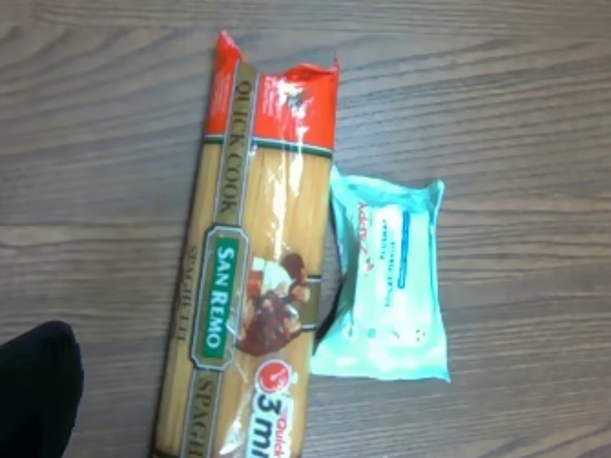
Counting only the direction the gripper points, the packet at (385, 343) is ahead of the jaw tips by 20.0 cm.
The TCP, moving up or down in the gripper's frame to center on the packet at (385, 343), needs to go 19.4 cm down.
